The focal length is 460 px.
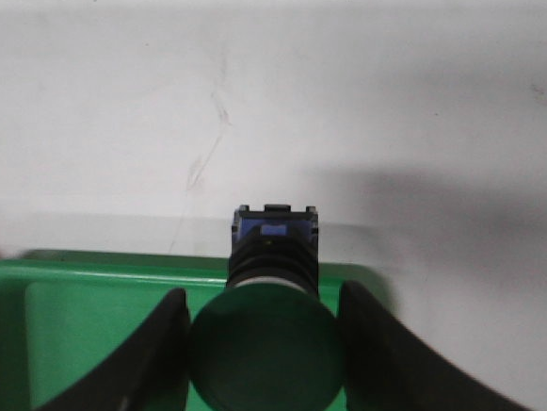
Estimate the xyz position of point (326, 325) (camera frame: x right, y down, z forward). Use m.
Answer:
(0.012, 0.028, 0.109)

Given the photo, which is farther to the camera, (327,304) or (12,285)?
(12,285)

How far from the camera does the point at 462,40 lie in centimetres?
25.2

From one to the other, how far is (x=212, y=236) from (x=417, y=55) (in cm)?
15.5

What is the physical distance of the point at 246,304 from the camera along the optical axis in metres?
0.109

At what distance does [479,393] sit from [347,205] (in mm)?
203

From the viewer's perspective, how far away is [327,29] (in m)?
0.257

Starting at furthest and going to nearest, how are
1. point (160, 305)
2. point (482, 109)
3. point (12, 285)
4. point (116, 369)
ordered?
point (12, 285) → point (482, 109) → point (160, 305) → point (116, 369)

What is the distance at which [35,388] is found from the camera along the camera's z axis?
1.015 ft

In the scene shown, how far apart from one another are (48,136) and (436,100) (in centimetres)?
23.0

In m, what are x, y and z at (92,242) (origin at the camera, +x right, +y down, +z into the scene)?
(-0.113, 0.023, 0.288)

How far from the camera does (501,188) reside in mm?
262

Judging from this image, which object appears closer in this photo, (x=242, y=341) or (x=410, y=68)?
(x=242, y=341)

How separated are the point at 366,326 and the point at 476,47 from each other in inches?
8.40

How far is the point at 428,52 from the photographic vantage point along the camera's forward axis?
0.254 metres

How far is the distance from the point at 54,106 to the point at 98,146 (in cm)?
3.6

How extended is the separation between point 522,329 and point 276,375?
0.218 meters

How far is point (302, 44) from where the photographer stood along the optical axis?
0.853 ft

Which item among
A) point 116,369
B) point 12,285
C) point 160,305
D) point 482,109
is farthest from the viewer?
point 12,285

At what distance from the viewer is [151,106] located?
27.4 centimetres

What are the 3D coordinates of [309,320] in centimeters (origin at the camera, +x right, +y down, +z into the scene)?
(0.8, 2.7, 10.8)

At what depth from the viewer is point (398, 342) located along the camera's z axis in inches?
3.37
